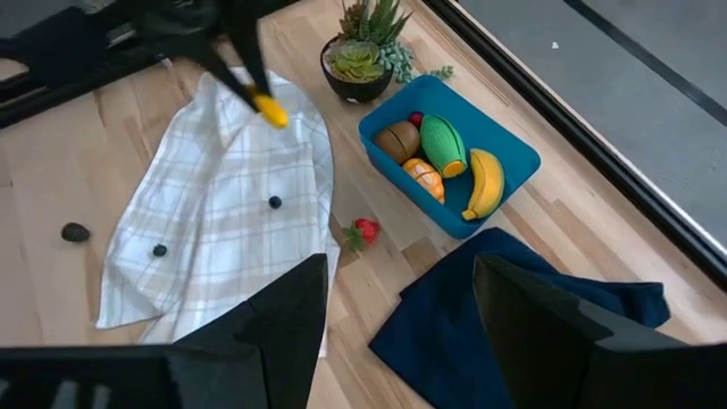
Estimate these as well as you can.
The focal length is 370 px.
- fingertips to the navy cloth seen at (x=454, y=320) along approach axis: 0.230 m
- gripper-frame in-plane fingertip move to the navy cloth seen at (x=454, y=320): 0.079 m right, 0.198 m down
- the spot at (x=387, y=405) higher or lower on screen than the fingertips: lower
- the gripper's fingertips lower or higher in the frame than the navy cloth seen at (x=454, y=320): higher
